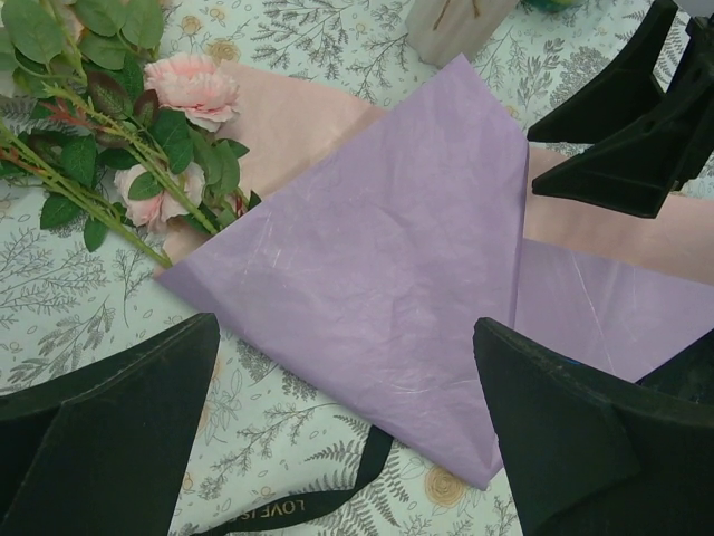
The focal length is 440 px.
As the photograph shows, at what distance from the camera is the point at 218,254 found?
32.9 cm

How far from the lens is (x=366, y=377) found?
1.155 ft

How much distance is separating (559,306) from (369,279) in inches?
7.75

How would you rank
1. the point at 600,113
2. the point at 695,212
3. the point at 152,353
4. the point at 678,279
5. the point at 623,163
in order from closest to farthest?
the point at 152,353
the point at 623,163
the point at 600,113
the point at 678,279
the point at 695,212

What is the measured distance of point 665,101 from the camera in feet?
0.830

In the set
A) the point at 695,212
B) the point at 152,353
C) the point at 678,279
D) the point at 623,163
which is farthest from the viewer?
the point at 695,212

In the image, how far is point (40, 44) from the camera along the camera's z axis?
286 millimetres

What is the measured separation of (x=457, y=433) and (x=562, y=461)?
0.986 feet

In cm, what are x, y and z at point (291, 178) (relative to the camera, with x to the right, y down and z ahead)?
(-5.1, -8.6, 39.9)

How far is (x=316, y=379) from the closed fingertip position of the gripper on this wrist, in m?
0.212

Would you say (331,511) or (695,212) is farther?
(695,212)

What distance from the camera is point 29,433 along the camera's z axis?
0.062 metres

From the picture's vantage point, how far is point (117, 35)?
1.115 ft

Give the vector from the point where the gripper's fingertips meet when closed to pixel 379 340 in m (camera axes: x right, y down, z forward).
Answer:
(0.027, 0.037, 0.203)

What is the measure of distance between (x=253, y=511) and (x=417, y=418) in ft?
0.491

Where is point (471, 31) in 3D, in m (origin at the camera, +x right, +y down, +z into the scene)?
(0.112, -0.218, 0.393)

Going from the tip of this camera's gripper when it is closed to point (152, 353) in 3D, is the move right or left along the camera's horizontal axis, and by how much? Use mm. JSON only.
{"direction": "left", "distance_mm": 45}

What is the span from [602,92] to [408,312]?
223 mm

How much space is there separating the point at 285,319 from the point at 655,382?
0.400 m

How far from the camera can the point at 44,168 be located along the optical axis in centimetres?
33.3

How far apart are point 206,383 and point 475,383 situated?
279 millimetres

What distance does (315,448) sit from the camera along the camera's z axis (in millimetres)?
370

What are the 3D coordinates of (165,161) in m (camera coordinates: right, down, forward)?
(-0.138, -0.084, 0.329)

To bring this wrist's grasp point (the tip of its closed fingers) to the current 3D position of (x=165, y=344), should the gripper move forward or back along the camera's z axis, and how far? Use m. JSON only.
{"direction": "back", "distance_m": 0.039}

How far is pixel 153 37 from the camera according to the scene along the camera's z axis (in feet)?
1.149

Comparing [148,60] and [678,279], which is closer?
[148,60]

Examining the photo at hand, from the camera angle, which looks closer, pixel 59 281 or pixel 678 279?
pixel 59 281
